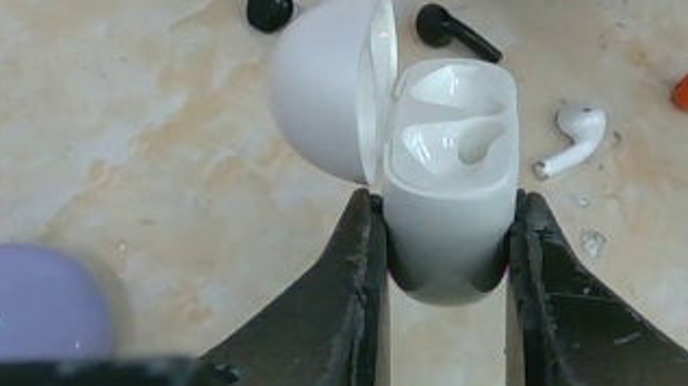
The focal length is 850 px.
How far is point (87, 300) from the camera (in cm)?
20.8
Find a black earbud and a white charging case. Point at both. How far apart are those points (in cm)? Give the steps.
Black earbud: pixel (437, 27), depth ~ 29.3 cm
White charging case: pixel (428, 137), depth ~ 12.5 cm
Offset across the image ~ 3.2 cm
Depth offset = 29.3 - 12.5 = 16.8 cm
Total distance = sqrt(offset across the image**2 + depth offset**2) = sqrt(3.2**2 + 16.8**2) = 17.1 cm
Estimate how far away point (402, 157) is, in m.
0.12
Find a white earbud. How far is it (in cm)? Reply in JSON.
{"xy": [582, 124], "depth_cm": 29.4}
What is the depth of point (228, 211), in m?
0.25
